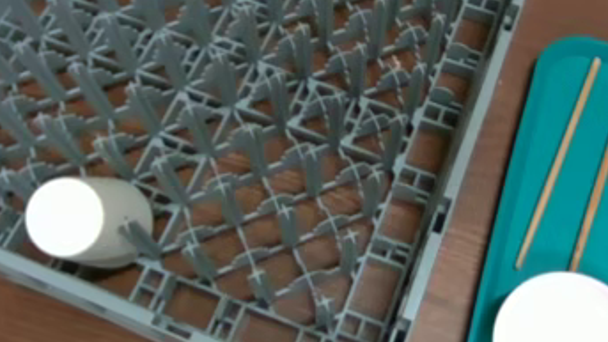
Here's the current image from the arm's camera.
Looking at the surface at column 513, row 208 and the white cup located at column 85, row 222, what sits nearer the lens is the white cup located at column 85, row 222.
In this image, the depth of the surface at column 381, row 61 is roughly 0.573 metres.
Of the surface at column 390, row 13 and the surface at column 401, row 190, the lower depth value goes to the surface at column 401, row 190.
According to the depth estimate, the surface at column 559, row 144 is 0.539 metres from the camera.
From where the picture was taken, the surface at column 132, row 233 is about 0.437 metres away.
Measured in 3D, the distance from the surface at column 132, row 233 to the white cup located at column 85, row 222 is 0.037 metres.
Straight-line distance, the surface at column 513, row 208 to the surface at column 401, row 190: 0.104 metres.
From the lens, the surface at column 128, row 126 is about 0.560 metres away.
